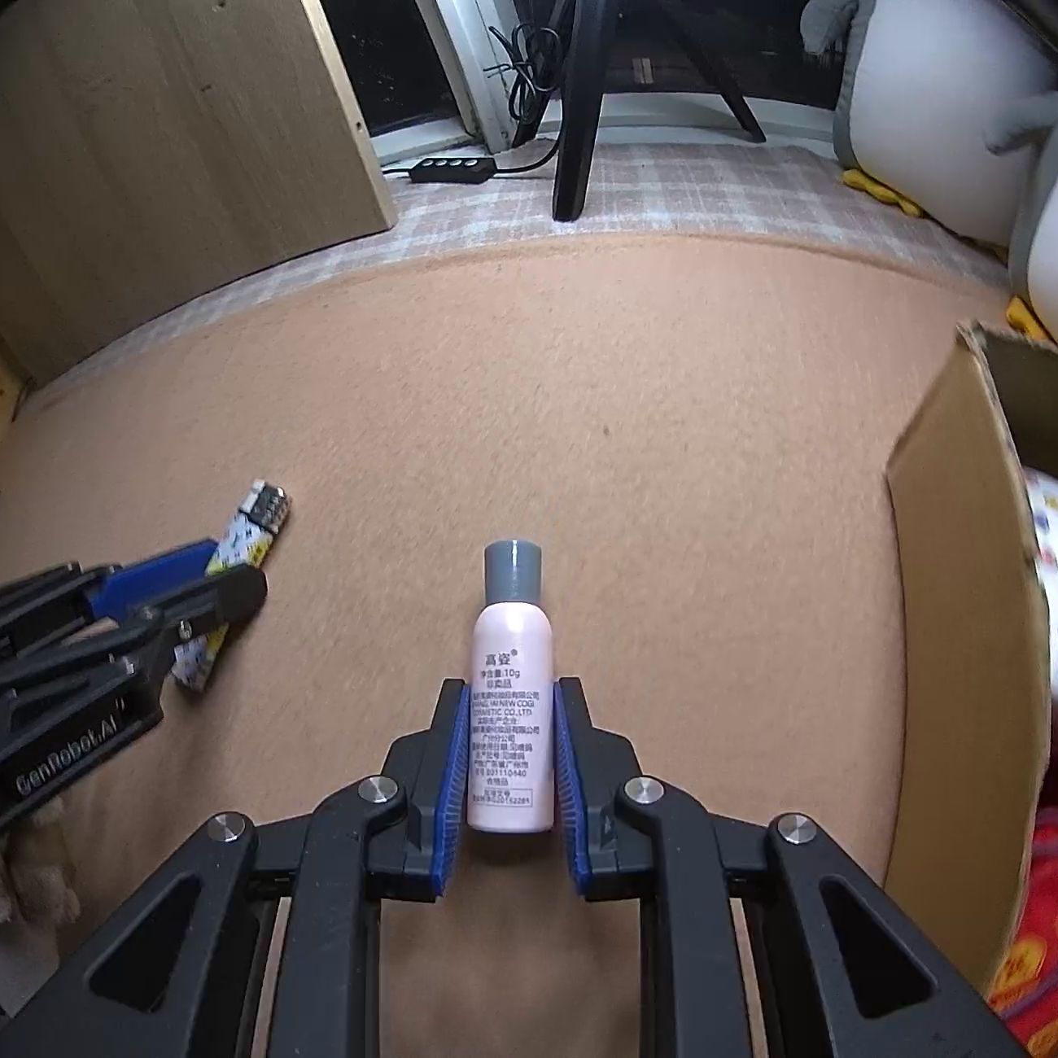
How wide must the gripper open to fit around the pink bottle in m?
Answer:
0.018 metres
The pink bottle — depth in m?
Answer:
0.100 metres
